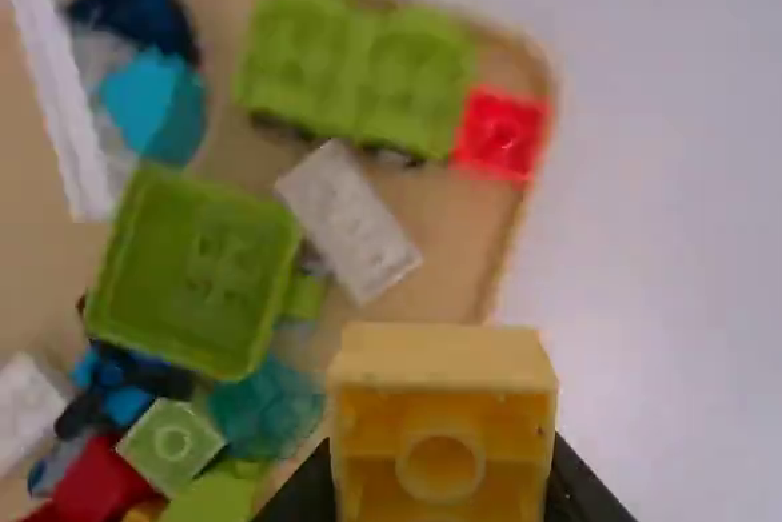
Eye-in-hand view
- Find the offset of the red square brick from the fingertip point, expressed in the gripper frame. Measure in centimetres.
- right: 2.5 cm, up: 2.9 cm, forward: 14.2 cm
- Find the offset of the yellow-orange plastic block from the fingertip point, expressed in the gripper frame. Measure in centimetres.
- left: 0.0 cm, up: 1.7 cm, back: 1.4 cm
